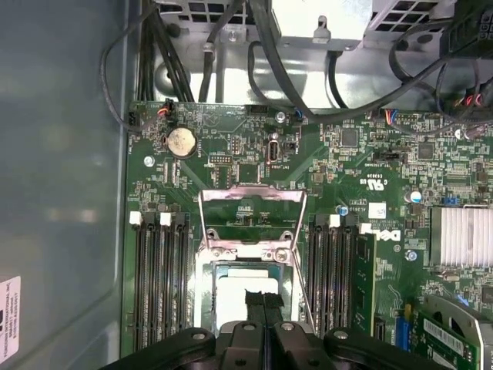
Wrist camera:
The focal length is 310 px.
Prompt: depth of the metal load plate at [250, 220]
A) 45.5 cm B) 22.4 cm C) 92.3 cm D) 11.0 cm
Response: B

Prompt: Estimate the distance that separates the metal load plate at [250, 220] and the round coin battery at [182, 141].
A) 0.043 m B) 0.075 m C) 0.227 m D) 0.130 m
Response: B

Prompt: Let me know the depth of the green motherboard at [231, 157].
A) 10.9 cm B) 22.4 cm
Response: B

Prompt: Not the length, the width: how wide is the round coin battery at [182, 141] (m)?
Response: 0.020 m

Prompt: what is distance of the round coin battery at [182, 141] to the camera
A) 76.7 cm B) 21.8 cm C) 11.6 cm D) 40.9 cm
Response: B

